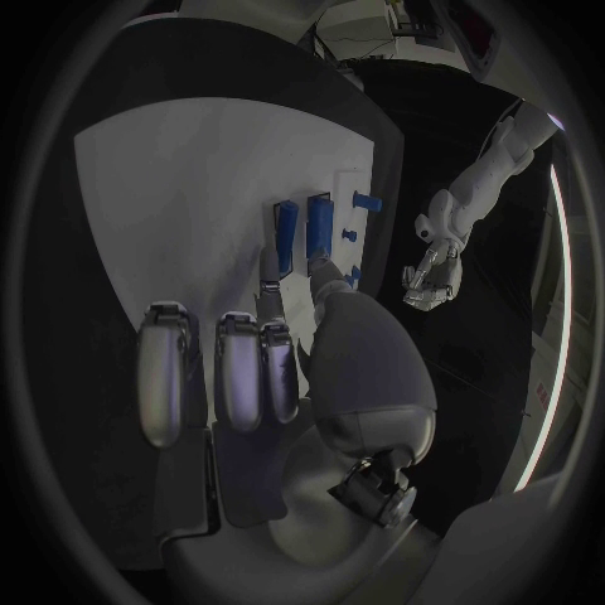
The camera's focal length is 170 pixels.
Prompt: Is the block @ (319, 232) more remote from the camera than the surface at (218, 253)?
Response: Yep.

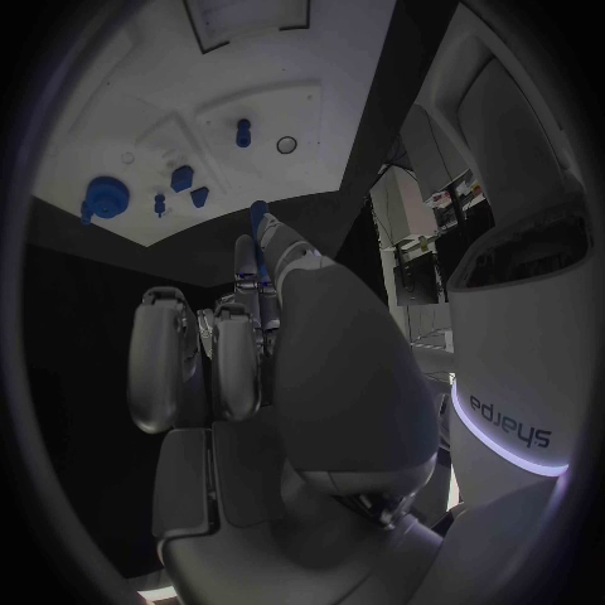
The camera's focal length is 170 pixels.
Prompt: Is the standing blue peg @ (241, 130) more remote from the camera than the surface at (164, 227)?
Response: Nope.

